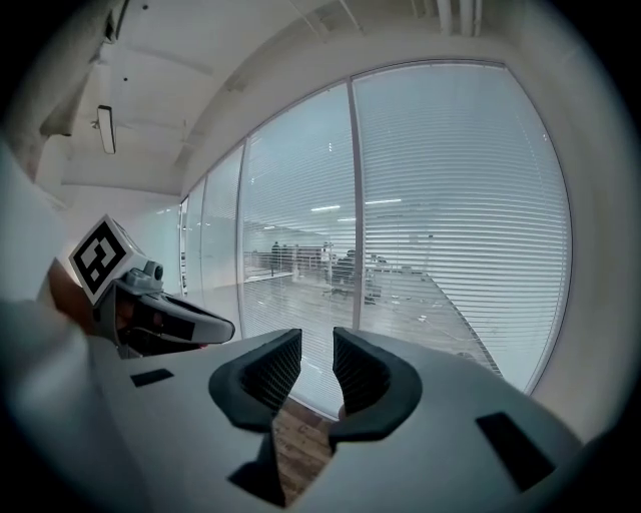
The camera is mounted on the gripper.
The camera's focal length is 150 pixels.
Q: Which of the spot at (x=409, y=172) and the spot at (x=351, y=190) is at the front, depth-wise?
A: the spot at (x=409, y=172)
Q: Which of the spot at (x=250, y=307) and the spot at (x=436, y=189) is at the front, depth-wise?
A: the spot at (x=436, y=189)
Q: Which of the spot at (x=417, y=255) and the spot at (x=236, y=311) is at the front, depth-wise?
A: the spot at (x=417, y=255)
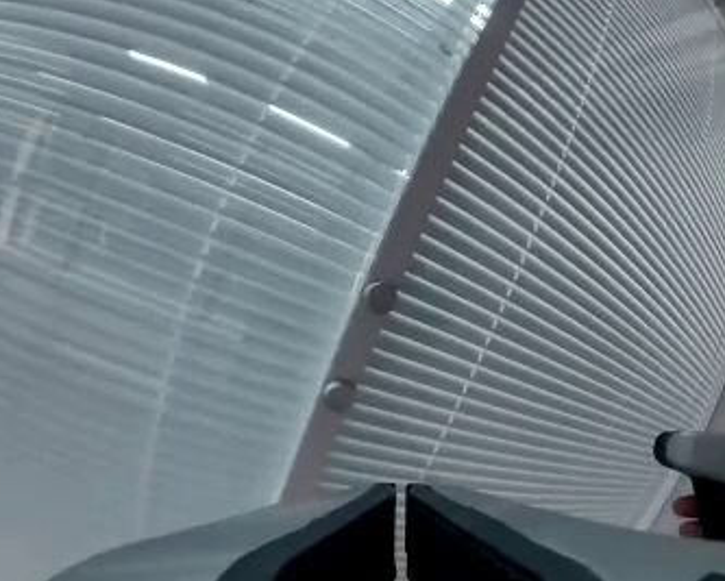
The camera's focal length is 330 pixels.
Q: Which of the spot at (x=580, y=283) and the spot at (x=146, y=268) is at the front, depth-wise?
A: the spot at (x=146, y=268)
Q: Which of the spot at (x=419, y=347) and the spot at (x=547, y=410) is at the front, depth-wise?
A: the spot at (x=419, y=347)
Q: Which of the spot at (x=114, y=371) and the spot at (x=497, y=242) is at the front, depth-wise?
A: the spot at (x=114, y=371)
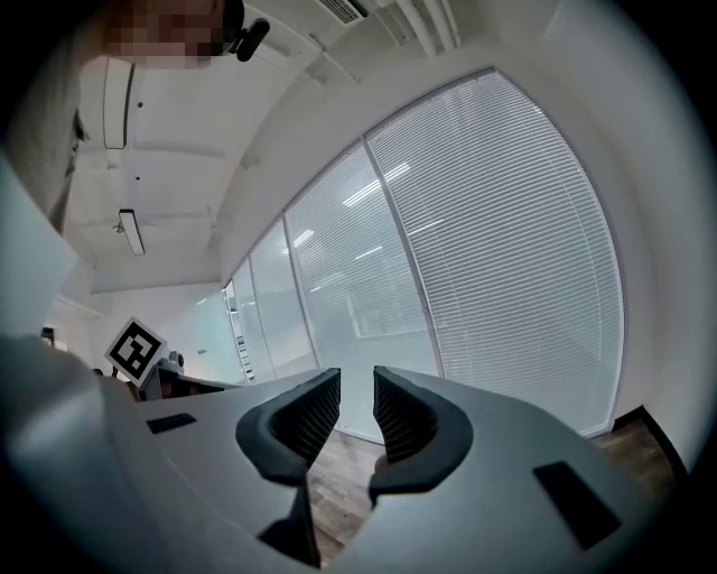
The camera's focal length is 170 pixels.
Q: Which of the spot at (x=404, y=357) and the spot at (x=230, y=326) is at the front, depth-wise?
A: the spot at (x=404, y=357)
Q: Which of the spot at (x=235, y=258) and the spot at (x=374, y=346) is at the front, depth-wise?
A: the spot at (x=374, y=346)
Q: Which of the spot at (x=429, y=235) and the spot at (x=207, y=200) is at the front, depth-wise?
A: the spot at (x=429, y=235)
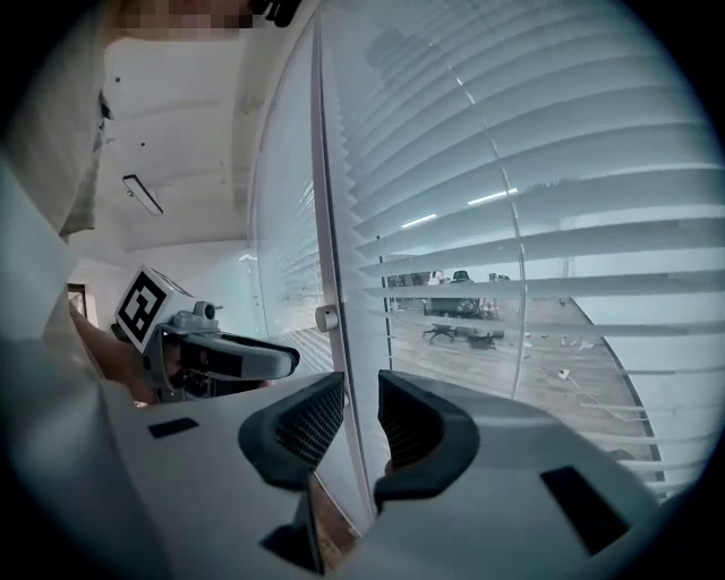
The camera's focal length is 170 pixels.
Q: Which of the spot at (x=450, y=186) and the spot at (x=385, y=184) is at the front, depth-wise?
A: the spot at (x=450, y=186)
Q: Which of the spot at (x=360, y=373) and the spot at (x=206, y=272) is at the front, depth-wise?
A: the spot at (x=360, y=373)
Q: Which of the spot at (x=211, y=271) and the spot at (x=489, y=197) is at the front, depth-wise?
A: the spot at (x=489, y=197)
